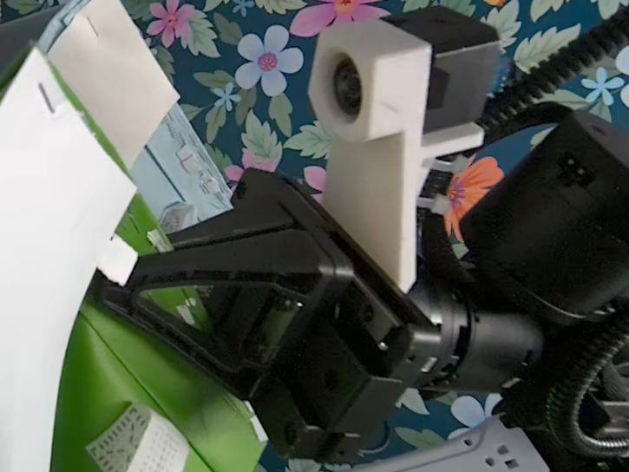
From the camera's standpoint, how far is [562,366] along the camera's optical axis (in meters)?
0.301

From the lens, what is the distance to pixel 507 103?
0.228 meters

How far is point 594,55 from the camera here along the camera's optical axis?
22.6 cm

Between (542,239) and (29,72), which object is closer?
(29,72)

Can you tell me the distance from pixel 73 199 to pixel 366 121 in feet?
0.337

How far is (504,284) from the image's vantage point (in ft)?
0.906

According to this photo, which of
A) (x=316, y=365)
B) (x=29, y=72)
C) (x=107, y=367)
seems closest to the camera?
(x=29, y=72)

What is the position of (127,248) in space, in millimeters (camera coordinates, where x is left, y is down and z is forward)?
(63, 5, 193)

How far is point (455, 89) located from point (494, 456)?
1.308 ft

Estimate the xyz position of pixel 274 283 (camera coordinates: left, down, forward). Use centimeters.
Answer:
(1.6, 1.6, 21.5)

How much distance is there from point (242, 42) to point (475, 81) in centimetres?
65.8

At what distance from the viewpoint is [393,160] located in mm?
214

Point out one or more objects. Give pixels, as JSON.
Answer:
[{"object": "takeout receipt", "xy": [5, 364]}]

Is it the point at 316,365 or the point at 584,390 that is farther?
the point at 584,390

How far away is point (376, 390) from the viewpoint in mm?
223

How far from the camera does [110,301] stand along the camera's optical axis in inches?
7.83

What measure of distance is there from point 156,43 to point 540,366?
2.222ft

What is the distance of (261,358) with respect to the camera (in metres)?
0.231
